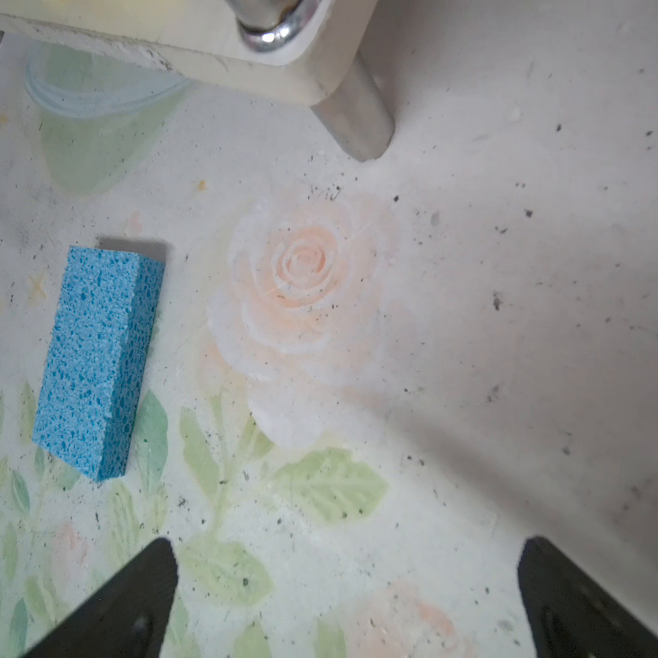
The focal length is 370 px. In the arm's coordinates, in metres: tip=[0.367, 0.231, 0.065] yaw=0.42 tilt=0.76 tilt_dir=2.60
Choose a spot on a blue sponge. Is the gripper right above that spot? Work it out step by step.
Blue sponge: pixel (111, 282)
Spot straight below the gripper: (409, 507)
Error right in the image ≈ -0.169 m
Error up in the image ≈ 0.102 m
Image right, in the arm's axes = (cos(yaw), sin(yaw)) = (cos(0.42), sin(0.42)) = (0.913, 0.408)
Image up, in the arm's axes = (-sin(yaw), cos(yaw)) = (-0.408, 0.913)
Move = error right · image right + error up · image up = -0.169 · (0.913, 0.408) + 0.102 · (-0.408, 0.913) = (-0.196, 0.024) m
New position = tip + move = (0.367, 0.231) + (-0.196, 0.024) = (0.171, 0.255) m
Distance to move = √((-0.196)² + 0.024²) = 0.197 m
Lined up (within 0.02 m)? 0.197 ≥ 0.02, so no
